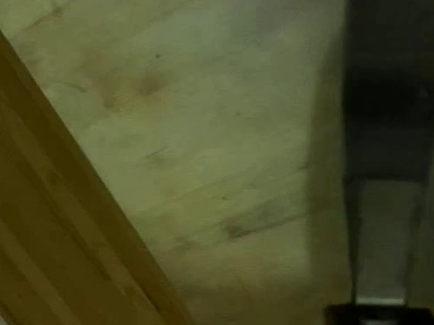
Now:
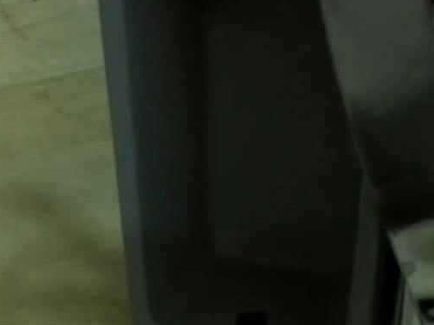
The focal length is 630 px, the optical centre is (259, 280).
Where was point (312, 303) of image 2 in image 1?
out of view
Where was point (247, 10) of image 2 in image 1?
out of view
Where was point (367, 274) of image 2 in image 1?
out of view
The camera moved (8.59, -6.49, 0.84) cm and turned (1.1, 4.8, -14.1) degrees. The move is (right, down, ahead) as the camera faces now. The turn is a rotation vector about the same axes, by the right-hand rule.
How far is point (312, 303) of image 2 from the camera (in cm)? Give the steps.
In image 1: out of view, so can't triangulate
Estimated depth ≈ 20.0 cm
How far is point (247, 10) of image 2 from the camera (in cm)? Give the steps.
In image 1: out of view, so can't triangulate
Estimated depth ≈ 17.9 cm
